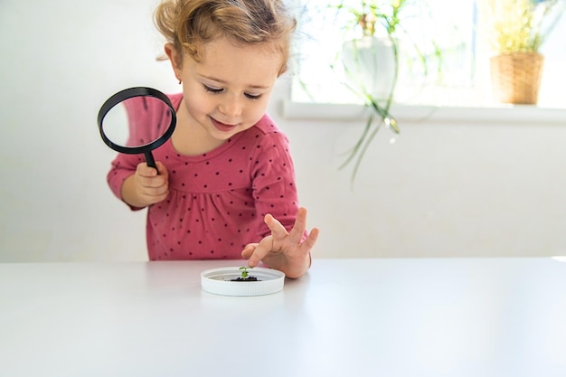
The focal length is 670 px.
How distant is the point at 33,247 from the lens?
5.42ft

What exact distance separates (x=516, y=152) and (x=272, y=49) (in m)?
1.10

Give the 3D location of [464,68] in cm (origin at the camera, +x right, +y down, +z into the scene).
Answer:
(57, -38, 208)

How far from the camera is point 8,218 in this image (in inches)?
64.1

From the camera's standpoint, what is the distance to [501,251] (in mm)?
1957

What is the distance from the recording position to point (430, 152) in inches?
74.2

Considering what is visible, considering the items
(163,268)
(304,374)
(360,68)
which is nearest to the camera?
(304,374)

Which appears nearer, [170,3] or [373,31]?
[170,3]

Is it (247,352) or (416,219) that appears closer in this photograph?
(247,352)

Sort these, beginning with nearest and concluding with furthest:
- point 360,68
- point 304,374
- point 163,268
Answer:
1. point 304,374
2. point 163,268
3. point 360,68

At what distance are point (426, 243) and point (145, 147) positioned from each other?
1064 millimetres

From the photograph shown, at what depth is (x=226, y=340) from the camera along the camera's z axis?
26.1 inches

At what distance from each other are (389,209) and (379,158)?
15 centimetres

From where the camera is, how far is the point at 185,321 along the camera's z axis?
738 mm

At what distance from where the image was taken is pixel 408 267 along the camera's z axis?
1.13 meters

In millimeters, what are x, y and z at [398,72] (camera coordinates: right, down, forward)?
(316, -317, 1827)

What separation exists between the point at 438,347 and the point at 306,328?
0.46ft

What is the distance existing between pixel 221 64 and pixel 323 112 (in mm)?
749

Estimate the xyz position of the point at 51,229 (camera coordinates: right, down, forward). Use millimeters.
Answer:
(-576, 101, 1658)

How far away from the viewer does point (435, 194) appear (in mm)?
1905

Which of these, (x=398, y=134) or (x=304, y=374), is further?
(x=398, y=134)

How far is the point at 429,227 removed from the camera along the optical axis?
6.27 feet

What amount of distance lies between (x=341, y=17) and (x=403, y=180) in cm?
49
